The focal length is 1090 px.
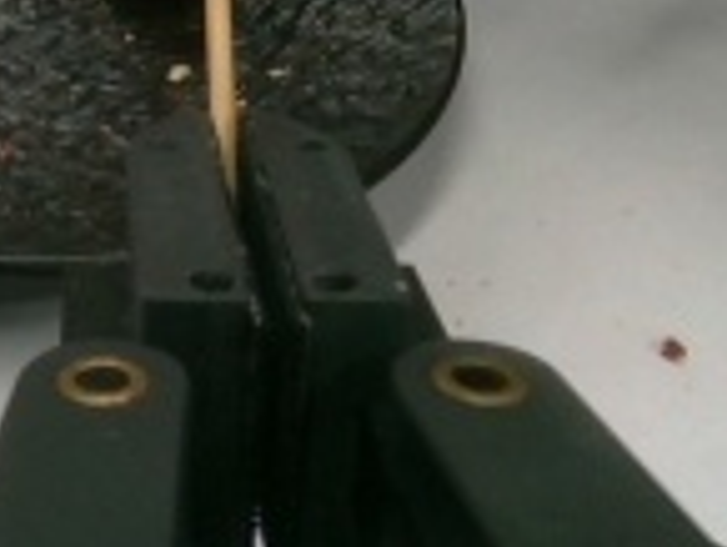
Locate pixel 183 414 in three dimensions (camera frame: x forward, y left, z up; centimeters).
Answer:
(6.9, 1.1, -0.9)

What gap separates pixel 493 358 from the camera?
77 millimetres

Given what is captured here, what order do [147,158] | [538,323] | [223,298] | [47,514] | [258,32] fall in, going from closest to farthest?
[47,514]
[223,298]
[147,158]
[538,323]
[258,32]

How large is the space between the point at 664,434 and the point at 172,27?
13.4 cm

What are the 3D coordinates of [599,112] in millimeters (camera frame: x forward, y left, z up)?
(282, -56, 40)

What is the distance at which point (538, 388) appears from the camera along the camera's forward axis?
75 mm

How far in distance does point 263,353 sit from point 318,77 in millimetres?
167

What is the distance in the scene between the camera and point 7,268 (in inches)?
6.89

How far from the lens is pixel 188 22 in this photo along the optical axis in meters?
0.255

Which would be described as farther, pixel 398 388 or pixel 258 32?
pixel 258 32

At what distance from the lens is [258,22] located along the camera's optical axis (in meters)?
0.259

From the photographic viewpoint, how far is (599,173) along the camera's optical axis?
0.875ft

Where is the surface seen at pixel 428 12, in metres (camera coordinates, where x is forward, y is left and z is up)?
(0.259, -0.015, 0.061)

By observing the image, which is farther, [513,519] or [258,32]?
[258,32]

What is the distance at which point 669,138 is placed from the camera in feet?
0.925

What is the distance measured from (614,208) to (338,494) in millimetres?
186

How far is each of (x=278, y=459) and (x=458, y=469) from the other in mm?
21

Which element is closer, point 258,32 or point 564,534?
point 564,534

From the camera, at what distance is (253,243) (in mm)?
94

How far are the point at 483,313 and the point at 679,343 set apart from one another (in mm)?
38

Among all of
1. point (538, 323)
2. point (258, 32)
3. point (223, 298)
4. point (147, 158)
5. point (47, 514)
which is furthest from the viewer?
point (258, 32)

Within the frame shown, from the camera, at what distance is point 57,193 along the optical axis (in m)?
0.199
